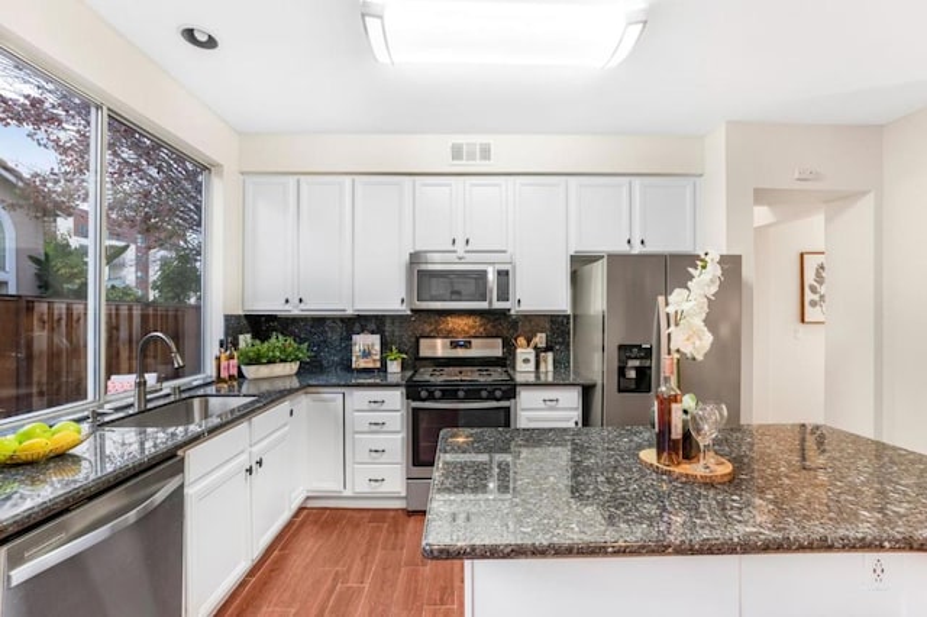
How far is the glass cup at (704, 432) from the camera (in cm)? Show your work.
Opposite edges: (706, 402), (706, 471)
Physical span ≈ 19.9 cm
Span in the image = 471 - 402 = 69 px
Focal length ≈ 450 px
Distance from the camera = focal length × physical span / span in the image = 450 × 19.9 / 69 = 129.8 cm
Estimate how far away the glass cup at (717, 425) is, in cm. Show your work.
Opposite edges: (713, 403), (712, 452)
Physical span ≈ 14.3 cm
Span in the image = √((713 - 712)² + (452 - 403)²) = 49 px
Distance from the camera = focal length × physical span / span in the image = 450 × 14.3 / 49 = 131.3 cm
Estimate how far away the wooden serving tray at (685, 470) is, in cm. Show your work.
Opposite edges: (638, 458), (734, 467)
Physical span ≈ 28.1 cm
Span in the image = √((734 - 638)² + (467 - 458)²) = 96 px
Distance from the camera = focal length × physical span / span in the image = 450 × 28.1 / 96 = 131.7 cm
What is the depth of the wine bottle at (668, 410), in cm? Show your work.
Opposite edges: (669, 354), (668, 466)
Physical span ≈ 33.8 cm
Span in the image = √((669 - 668)² + (466 - 354)²) = 112 px
Distance from the camera = focal length × physical span / span in the image = 450 × 33.8 / 112 = 135.8 cm
